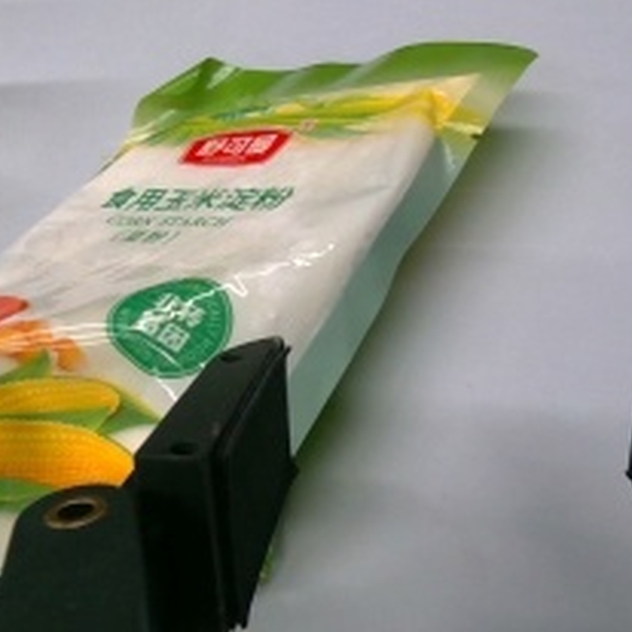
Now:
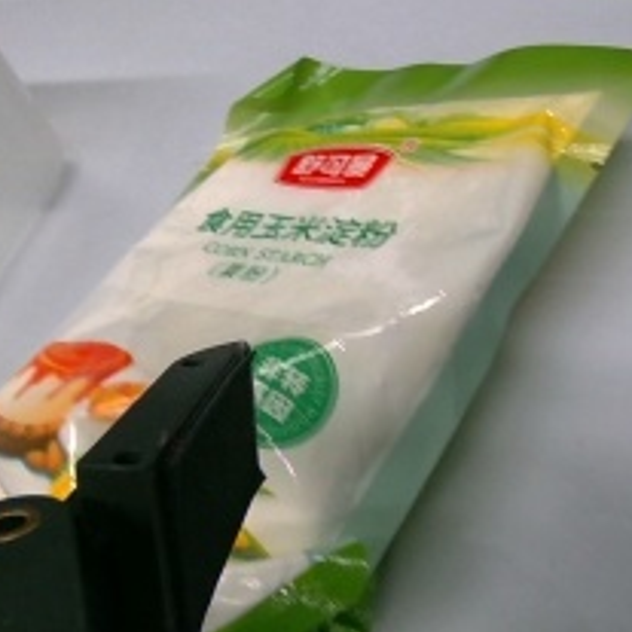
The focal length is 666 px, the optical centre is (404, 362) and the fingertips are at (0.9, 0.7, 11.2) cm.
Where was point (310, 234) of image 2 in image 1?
[212, 203]
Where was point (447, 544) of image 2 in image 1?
[346, 479]
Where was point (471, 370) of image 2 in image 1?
[362, 313]
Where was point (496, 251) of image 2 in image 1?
[384, 204]
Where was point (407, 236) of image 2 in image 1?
[303, 197]
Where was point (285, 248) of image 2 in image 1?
[187, 215]
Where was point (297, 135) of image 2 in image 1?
[202, 124]
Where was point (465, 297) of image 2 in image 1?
[356, 243]
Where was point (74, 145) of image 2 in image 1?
out of view
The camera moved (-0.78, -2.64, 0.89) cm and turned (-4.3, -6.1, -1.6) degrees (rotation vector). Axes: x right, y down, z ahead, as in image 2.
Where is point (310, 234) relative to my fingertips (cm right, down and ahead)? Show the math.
In image 1: (212, 203)
Lens distortion: small
Without the rotation = (212, 203) rotated by (4.3, 6.1, 1.6) degrees = (289, 149)
Shift in y = 149 - 234 = -85 px
Pixels from centre = 149 - 362 = -213 px
Depth = (focal length * move down - pixels from centre * move ahead) / shift = (666 * (-2.64) - (-213) * 0.89) / (-85) = (-1758.24 - (-189.57)) / (-85) = -1568.67 / (-85) = 18.5 cm
Right of the camera = (x - centre x) * depth / focal length = (310 - 404) * 18.5 / 666 = -2.6 cm
Down from the camera = (y - centre y) * depth / focal length = (234 - 362) * 18.5 / 666 = -3.6 cm
From the fingertips = (right, down, depth) - fingertips = (-2.6, -3.6, 18.5) - (0.9, 0.7, 11.2) = (-3.5, -4.3, 7.3) cm
Between the fingers? no
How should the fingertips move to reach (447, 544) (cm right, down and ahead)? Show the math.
In image 1: (346, 479)
Lens distortion: small
Without the rotation = (346, 479) rotated by (4.3, 6.1, 1.6) degrees = (415, 427)
Shift in y = 427 - 544 = -117 px
Pixels from centre = 427 - 362 = 65 px
Depth = (focal length * move down - pixels from centre * move ahead) / shift = (666 * (-2.64) - 65 * 0.89) / (-117) = (-1758.24 - 57.85) / (-117) = -1816.09 / (-117) = 15.5 cm
Right of the camera = (x - centre x) * depth / focal length = (447 - 404) * 15.5 / 666 = 1.0 cm
Down from the camera = (y - centre y) * depth / focal length = (544 - 362) * 15.5 / 666 = 4.2 cm
From the fingertips = (right, down, depth) - fingertips = (1.0, 4.2, 15.5) - (0.9, 0.7, 11.2) = (0.1, 3.5, 4.3) cm
Between the fingers? no
